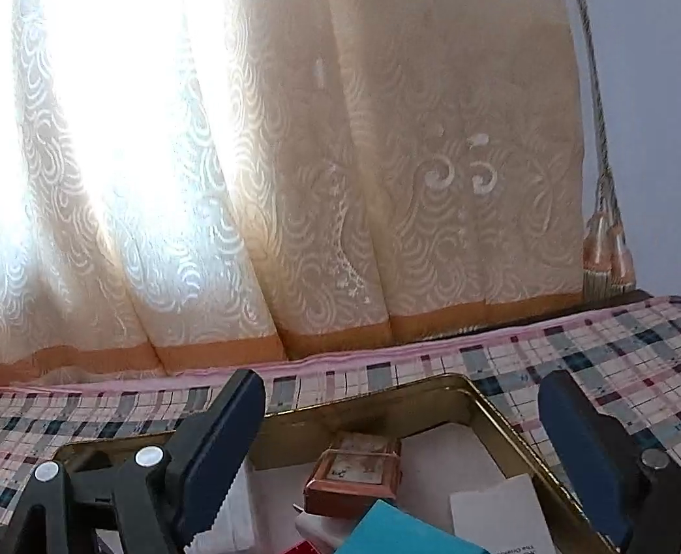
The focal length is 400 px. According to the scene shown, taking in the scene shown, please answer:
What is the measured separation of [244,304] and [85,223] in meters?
0.18

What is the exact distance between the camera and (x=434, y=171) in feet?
1.03

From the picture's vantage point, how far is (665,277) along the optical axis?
42.1 cm

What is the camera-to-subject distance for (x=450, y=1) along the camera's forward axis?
0.26 metres

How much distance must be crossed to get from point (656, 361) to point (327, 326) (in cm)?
29.9

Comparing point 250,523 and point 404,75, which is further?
point 404,75

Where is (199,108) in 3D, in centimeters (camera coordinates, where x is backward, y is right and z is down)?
(-29.7, -12.1, -13.6)

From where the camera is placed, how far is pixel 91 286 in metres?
0.35

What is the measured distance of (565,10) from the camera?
25.4 centimetres

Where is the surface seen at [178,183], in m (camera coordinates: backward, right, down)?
(-0.311, -0.138, -0.076)

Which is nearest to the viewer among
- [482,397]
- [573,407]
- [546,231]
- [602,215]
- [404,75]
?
[573,407]

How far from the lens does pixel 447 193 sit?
0.32 metres

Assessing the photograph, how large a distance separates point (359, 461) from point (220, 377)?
8.34 inches

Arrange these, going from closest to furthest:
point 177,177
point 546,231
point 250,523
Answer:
point 250,523, point 177,177, point 546,231

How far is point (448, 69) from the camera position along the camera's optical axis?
0.28 m

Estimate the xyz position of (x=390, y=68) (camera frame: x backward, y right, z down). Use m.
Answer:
(-0.281, 0.035, -0.162)

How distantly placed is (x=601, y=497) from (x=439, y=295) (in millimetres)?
307

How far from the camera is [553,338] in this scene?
326mm

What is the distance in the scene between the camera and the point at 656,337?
278 mm

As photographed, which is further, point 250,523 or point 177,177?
point 177,177

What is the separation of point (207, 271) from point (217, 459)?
28.3cm

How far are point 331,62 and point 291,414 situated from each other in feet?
0.84

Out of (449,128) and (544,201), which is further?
(544,201)
